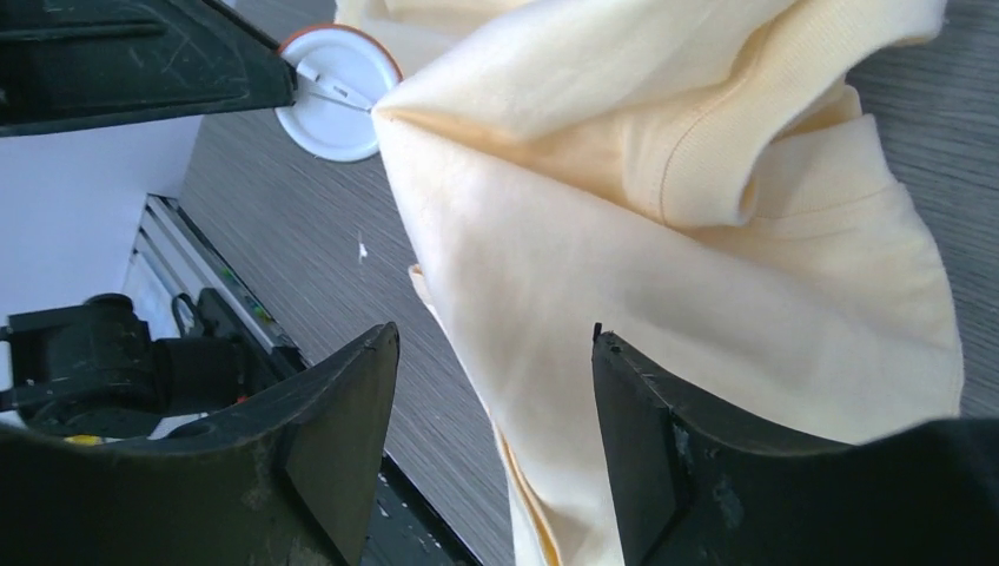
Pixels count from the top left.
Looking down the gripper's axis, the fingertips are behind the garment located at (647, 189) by 4.7 centimeters.
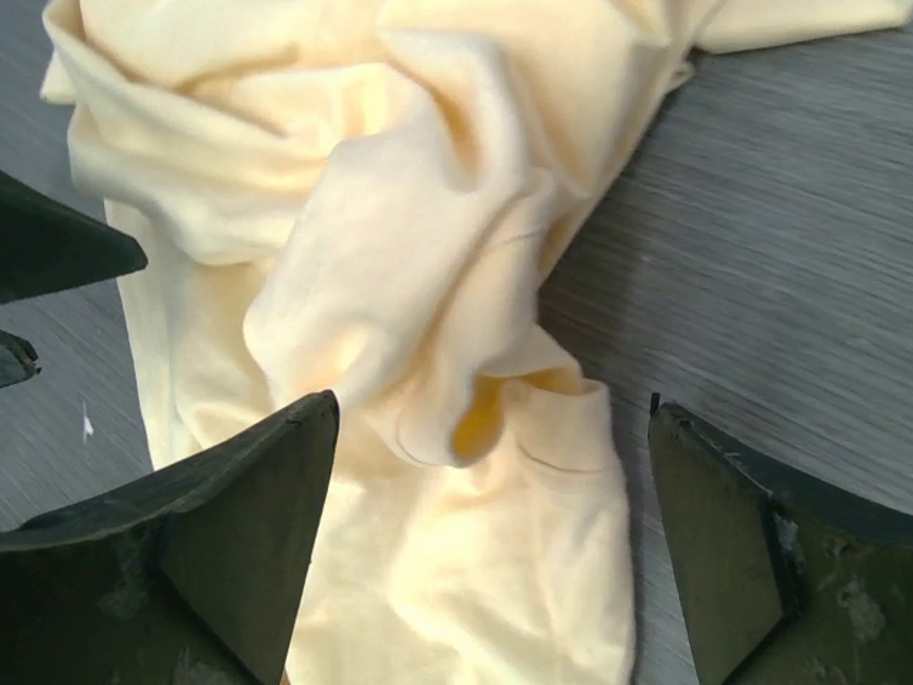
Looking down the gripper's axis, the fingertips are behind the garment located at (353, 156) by 6.9 centimeters.
